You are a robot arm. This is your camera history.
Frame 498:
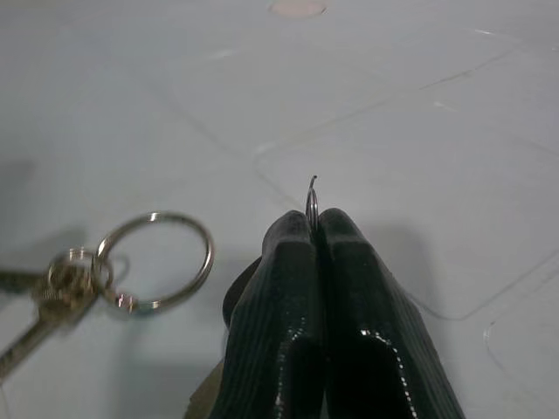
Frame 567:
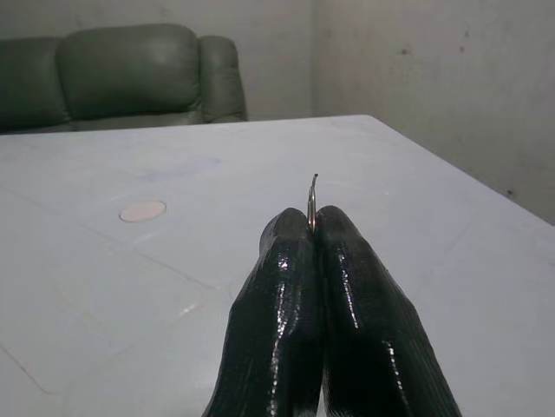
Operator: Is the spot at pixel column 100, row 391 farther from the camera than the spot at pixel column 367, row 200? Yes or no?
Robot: no
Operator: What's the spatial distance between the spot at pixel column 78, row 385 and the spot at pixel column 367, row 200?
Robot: ~30.4 centimeters
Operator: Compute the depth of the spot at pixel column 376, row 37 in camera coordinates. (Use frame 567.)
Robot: ~89.2 centimeters
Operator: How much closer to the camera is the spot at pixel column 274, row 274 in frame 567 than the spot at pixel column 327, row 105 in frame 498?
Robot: 13.4 centimeters
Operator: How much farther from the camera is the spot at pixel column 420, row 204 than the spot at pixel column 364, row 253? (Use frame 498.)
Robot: ~7.4 centimeters
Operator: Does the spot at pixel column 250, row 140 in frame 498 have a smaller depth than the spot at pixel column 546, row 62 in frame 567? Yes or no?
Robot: yes
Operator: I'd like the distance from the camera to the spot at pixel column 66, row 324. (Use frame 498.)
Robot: ~11.4 centimeters
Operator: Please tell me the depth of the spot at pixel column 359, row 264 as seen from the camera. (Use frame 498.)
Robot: ~6.7 centimeters
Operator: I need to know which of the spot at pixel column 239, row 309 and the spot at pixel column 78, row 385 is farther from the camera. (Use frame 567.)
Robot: the spot at pixel column 78, row 385
